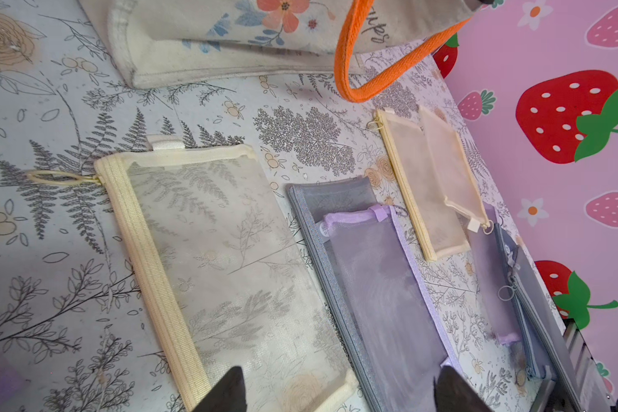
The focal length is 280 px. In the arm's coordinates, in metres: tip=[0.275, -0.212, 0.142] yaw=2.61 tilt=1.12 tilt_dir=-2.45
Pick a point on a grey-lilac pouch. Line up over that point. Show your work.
Grey-lilac pouch: pixel (379, 295)
Going straight down, the gripper lands at: (231, 387)
Gap right in the picture ~ 0.135 m
Gap up in the picture ~ 0.080 m
Picture right, in the arm's axes = (cos(yaw), sin(yaw)) = (cos(2.61), sin(2.61)) = (-0.862, 0.507)
Picture up, in the arm's axes = (-sin(yaw), cos(yaw)) = (-0.507, -0.862)
Move = gap right * picture right + gap up * picture up = 0.135 * (-0.862, 0.507) + 0.080 * (-0.507, -0.862) = (-0.157, -0.001) m
Goal = tip + move = (0.275, -0.212) + (-0.157, -0.001) = (0.118, -0.213) m
Length of the move = sqrt((-0.157)**2 + (-0.001)**2) = 0.157 m
Lined up to begin with (within 0.02 m)? 0.157 >= 0.02, so no
